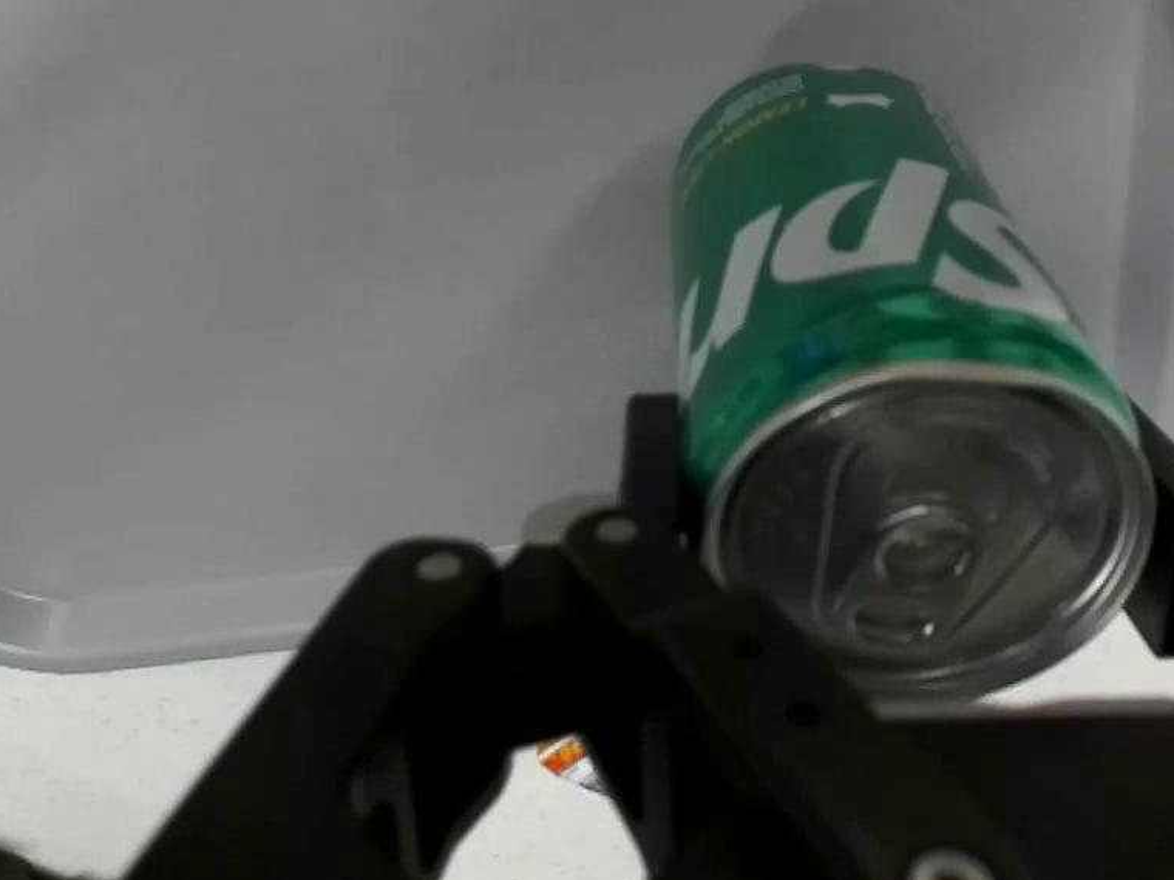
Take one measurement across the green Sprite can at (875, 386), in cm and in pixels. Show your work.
Actual size ≈ 5.4 cm
Edges: (708, 496), (1046, 276)
Size in the image = √((1046 − 708)² + (496 − 276)²) = 403 px
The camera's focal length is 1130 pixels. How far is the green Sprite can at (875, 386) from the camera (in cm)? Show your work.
Depth = focal length × actual size / size in the image = 1130 × 5.4 / 403 = 15.1 cm
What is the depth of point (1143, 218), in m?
0.29
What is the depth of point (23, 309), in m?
0.31
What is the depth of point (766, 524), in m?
0.14
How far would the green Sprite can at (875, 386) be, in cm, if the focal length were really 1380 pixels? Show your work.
Depth = focal length × actual size / size in the image = 1380 × 5.4 / 403 = 18.5 cm
